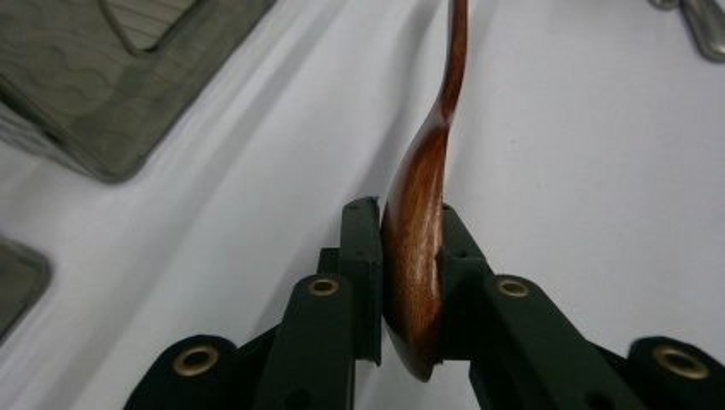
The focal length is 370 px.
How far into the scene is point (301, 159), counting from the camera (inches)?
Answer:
From the lens, point (301, 159) is about 5.8 inches away.
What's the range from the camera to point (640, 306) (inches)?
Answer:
The camera depth at point (640, 306) is 5.0 inches.
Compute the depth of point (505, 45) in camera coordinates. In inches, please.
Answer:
In this image, the depth of point (505, 45) is roughly 7.1 inches.
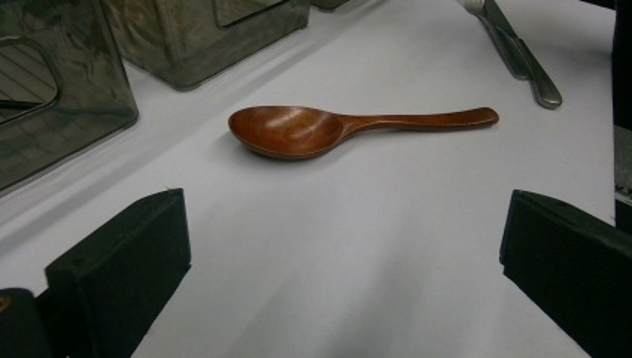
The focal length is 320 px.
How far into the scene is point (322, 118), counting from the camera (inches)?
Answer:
From the lens, point (322, 118) is about 7.8 inches away.
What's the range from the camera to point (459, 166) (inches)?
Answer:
The camera depth at point (459, 166) is 7.9 inches.
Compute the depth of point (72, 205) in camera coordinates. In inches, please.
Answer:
In this image, the depth of point (72, 205) is roughly 6.0 inches.
